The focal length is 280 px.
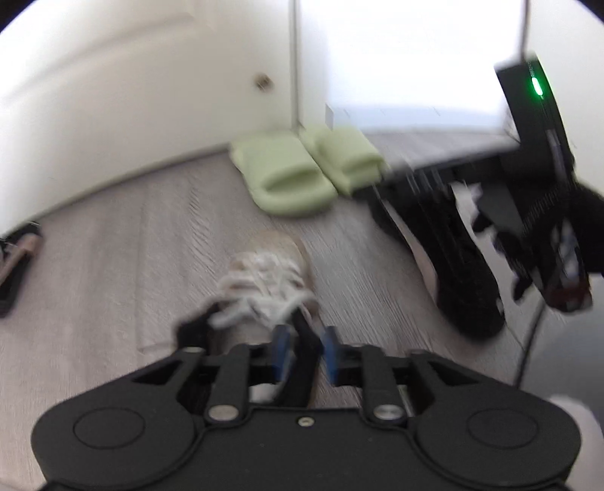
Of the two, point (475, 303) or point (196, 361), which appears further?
point (475, 303)

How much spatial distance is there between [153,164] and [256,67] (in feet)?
0.93

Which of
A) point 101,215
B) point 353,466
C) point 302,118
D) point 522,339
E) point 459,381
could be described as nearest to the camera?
point 353,466

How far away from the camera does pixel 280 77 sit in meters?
0.47

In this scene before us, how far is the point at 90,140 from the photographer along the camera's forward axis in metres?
0.39

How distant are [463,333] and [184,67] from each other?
595mm

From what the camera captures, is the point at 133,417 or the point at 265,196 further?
the point at 265,196

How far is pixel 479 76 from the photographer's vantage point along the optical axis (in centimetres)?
57.5

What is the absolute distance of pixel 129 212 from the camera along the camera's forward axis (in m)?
0.44

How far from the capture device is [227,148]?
0.54 m

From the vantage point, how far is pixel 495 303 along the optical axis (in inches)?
10.34

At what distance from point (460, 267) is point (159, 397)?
29.2cm

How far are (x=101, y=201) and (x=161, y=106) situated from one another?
0.800 ft

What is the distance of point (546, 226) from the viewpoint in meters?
0.13

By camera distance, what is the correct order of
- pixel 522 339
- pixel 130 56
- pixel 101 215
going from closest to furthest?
1. pixel 522 339
2. pixel 130 56
3. pixel 101 215

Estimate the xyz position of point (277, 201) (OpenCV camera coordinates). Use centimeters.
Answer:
(-4.2, -8.4, 39.1)

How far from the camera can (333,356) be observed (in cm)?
10.1

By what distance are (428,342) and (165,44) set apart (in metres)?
0.60

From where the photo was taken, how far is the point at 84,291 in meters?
0.32

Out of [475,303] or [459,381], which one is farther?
[475,303]

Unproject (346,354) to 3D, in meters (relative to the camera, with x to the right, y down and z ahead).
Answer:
(0.015, 0.034, 0.102)

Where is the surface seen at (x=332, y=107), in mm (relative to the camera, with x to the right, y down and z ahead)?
(54, -336, 551)

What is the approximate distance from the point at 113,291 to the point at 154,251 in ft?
0.28
